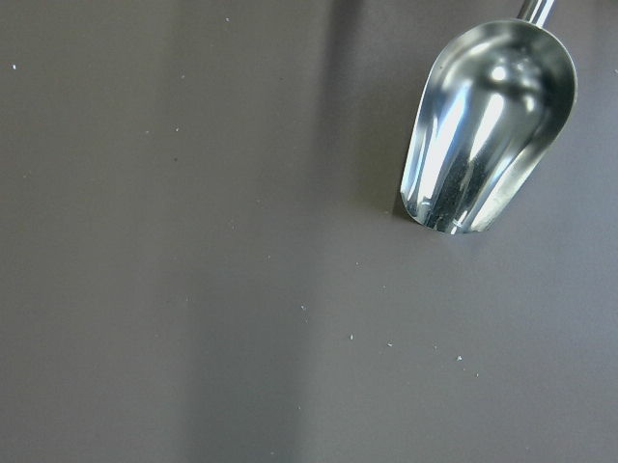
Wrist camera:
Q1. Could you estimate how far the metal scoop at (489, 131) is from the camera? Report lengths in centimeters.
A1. roughly 31.5 cm

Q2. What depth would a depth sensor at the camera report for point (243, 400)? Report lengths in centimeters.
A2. roughly 33.7 cm

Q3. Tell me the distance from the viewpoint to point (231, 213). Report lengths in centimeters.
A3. roughly 34.3 cm

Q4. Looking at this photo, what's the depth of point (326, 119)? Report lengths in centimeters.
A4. roughly 34.2 cm

